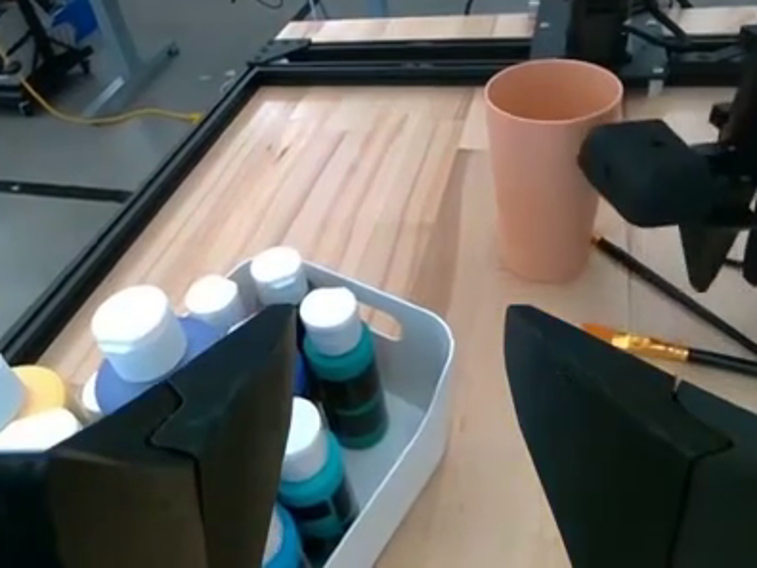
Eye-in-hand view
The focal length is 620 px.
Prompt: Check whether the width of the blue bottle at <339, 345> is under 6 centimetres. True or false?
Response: True

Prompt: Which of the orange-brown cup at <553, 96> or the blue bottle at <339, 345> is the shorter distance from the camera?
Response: The blue bottle

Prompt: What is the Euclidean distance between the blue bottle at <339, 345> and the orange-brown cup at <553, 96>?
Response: About 8.4 inches

